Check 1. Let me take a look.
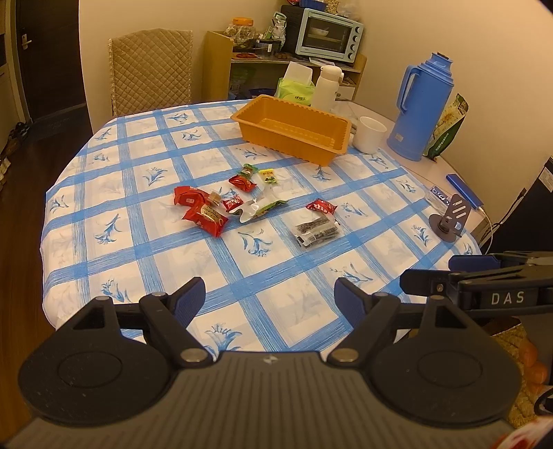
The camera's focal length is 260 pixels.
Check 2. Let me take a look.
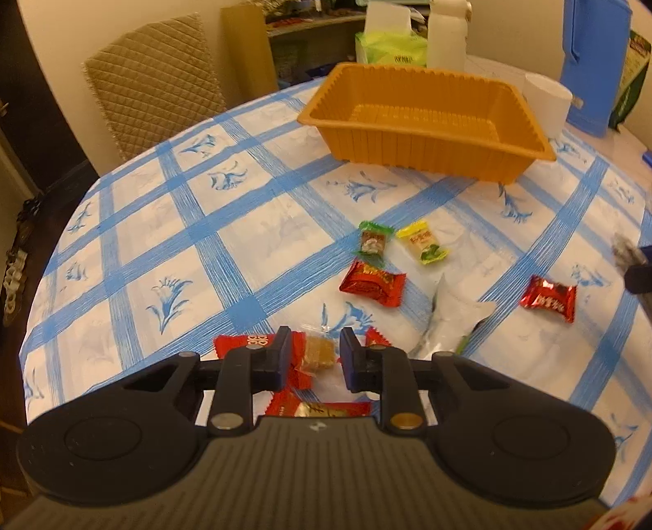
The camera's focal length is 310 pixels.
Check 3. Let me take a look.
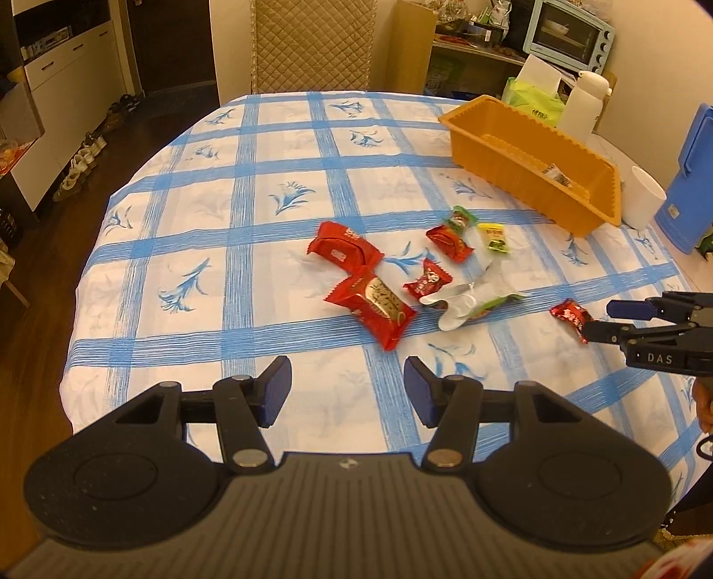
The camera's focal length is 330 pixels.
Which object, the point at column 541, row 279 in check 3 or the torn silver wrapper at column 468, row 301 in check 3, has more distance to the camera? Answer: The point at column 541, row 279 in check 3.
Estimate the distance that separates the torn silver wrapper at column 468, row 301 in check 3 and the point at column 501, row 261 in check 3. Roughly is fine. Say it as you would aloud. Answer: Ten centimetres.
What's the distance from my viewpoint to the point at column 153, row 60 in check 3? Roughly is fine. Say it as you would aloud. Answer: Two hundred ten centimetres.
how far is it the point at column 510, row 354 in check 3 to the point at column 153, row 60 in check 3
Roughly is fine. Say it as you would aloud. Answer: Three hundred thirty-four centimetres.
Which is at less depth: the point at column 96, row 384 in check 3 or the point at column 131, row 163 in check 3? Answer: The point at column 96, row 384 in check 3.
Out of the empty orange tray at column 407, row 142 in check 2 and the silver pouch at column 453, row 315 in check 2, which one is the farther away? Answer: The empty orange tray.
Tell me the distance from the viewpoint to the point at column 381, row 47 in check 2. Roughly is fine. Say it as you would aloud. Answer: Forty-four centimetres.
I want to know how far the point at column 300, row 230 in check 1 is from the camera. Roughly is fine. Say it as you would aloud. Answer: Forty-two centimetres.
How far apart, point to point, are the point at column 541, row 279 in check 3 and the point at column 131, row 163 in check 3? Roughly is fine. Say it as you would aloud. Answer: Two hundred twenty centimetres.
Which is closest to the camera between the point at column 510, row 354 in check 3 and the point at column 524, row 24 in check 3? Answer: The point at column 510, row 354 in check 3.
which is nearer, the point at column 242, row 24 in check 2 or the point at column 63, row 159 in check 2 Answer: The point at column 242, row 24 in check 2.
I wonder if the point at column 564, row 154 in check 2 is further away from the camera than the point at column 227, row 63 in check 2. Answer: No.
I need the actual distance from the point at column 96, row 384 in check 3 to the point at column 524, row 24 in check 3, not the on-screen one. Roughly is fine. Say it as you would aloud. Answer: One hundred forty-nine centimetres.
